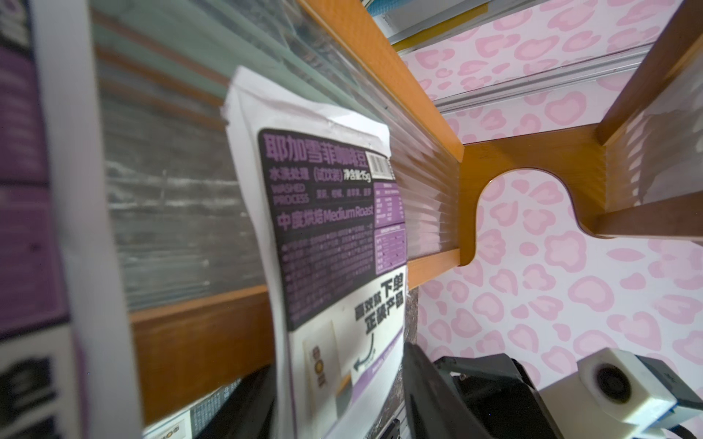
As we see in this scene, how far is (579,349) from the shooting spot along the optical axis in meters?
0.549

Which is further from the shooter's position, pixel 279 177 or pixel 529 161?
pixel 529 161

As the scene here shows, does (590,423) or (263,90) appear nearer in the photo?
(263,90)

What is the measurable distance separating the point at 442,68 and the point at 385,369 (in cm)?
63.2

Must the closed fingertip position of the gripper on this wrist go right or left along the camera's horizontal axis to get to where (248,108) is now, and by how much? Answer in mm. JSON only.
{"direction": "left", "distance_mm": 27}

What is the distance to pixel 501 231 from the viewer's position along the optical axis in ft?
2.103

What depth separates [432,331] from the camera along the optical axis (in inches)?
28.82

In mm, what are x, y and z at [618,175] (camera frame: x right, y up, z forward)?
(241, 36, 214)

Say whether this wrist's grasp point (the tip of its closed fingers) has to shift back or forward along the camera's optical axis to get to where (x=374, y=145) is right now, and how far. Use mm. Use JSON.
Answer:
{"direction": "forward", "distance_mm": 22}

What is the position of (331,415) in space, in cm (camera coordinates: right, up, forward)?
(-0.4, -6.2, 8.3)

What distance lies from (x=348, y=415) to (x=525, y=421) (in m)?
0.199

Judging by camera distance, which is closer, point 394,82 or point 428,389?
point 428,389

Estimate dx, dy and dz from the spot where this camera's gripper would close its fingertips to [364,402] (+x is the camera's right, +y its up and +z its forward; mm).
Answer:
(9, -18, 3)

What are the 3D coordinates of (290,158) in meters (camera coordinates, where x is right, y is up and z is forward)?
(-0.016, 0.018, 0.076)

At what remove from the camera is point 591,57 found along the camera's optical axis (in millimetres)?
514

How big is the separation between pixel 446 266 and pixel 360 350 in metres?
0.200

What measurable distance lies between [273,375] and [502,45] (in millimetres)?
658

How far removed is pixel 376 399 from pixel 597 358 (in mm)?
184

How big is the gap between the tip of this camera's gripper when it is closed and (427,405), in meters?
0.035

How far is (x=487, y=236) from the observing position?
0.658m

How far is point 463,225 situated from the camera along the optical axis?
315mm

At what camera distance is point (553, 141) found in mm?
267

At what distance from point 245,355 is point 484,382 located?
0.225 m

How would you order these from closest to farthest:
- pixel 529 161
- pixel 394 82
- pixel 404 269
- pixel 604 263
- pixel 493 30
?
pixel 404 269
pixel 394 82
pixel 529 161
pixel 493 30
pixel 604 263

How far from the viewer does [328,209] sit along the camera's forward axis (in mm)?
87

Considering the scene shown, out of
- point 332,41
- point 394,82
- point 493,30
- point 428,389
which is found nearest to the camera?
point 428,389

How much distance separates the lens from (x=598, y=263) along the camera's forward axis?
53.6cm
